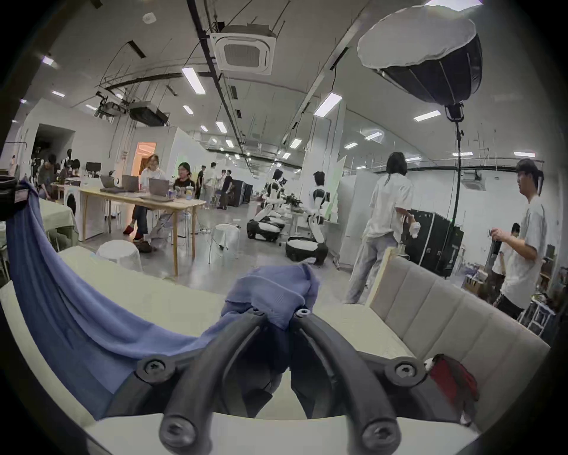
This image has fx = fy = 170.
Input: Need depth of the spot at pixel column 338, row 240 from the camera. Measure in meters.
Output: 2.983 m
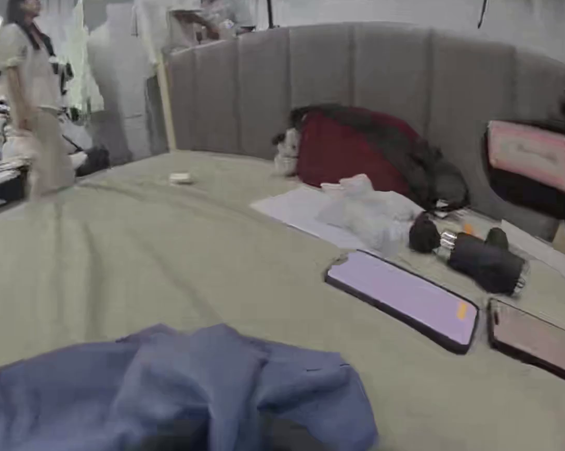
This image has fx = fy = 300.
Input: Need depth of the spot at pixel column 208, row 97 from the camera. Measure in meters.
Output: 0.825 m
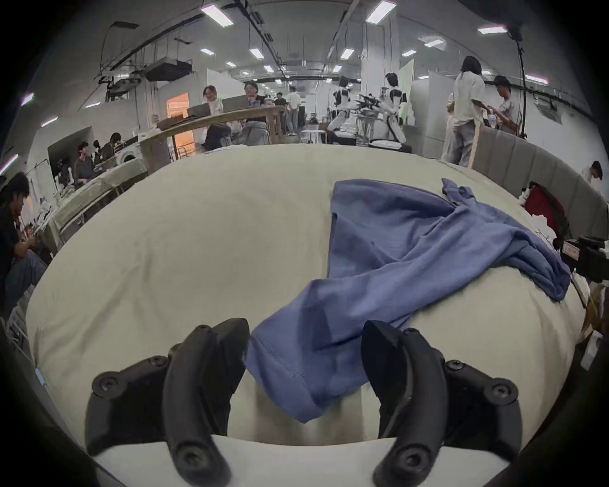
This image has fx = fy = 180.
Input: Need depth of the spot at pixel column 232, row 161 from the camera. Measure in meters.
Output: 0.594 m
